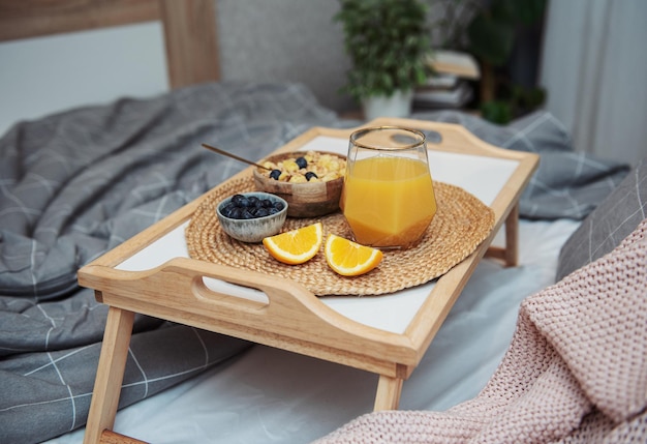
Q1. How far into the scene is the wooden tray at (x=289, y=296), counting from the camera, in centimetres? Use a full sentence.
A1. In this image, the depth of the wooden tray at (x=289, y=296) is roughly 102 cm.

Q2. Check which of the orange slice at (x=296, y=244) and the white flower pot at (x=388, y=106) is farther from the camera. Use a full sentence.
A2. Of the two, the orange slice at (x=296, y=244) and the white flower pot at (x=388, y=106), the farther is the white flower pot.

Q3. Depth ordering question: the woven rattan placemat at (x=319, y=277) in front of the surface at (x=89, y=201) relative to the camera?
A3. Yes.

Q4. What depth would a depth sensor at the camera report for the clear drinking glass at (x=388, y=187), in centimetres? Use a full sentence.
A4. The distance between the camera and the clear drinking glass at (x=388, y=187) comes out to 111 cm.

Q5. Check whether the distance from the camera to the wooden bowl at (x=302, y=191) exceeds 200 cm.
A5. No.

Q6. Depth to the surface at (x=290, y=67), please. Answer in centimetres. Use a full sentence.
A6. The camera is separated from the surface at (x=290, y=67) by 259 cm.

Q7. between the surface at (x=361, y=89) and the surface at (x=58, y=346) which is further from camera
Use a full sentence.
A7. Between the surface at (x=361, y=89) and the surface at (x=58, y=346), the one lying at greater depth is the surface at (x=361, y=89).

